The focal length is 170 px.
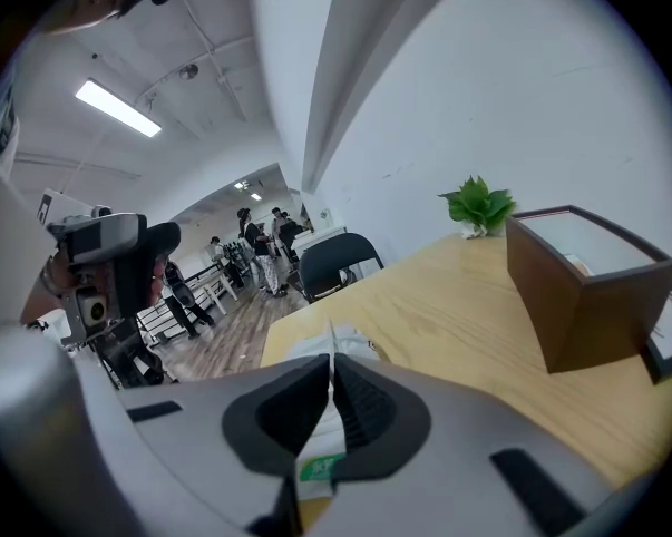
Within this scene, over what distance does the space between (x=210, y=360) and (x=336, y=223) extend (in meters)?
2.355

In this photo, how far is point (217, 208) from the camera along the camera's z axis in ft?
13.001

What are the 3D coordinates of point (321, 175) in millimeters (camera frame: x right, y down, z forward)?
(-159, -1046, 1756)

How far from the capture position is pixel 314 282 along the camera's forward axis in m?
0.914

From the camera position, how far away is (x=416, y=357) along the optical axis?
0.582 feet

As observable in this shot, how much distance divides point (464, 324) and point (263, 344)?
6.129ft

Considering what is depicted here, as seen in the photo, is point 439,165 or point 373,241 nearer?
point 439,165

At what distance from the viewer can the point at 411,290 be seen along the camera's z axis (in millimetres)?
311

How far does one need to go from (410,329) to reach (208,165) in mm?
3863

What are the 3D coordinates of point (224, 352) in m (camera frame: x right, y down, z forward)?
(-1.349, 1.016, 1.684)

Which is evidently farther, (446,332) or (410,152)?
(410,152)

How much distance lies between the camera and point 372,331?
0.826ft

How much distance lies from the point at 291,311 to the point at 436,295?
2.086 metres

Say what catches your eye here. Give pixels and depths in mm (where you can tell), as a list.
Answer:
- pack (327, 350)
- small green plant (479, 206): 332 mm

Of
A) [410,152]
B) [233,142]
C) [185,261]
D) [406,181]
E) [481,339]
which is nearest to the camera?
[481,339]

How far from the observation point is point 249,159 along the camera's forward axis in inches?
99.96

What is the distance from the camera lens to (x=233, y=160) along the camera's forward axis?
8.153 ft

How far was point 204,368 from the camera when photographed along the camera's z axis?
1.479m
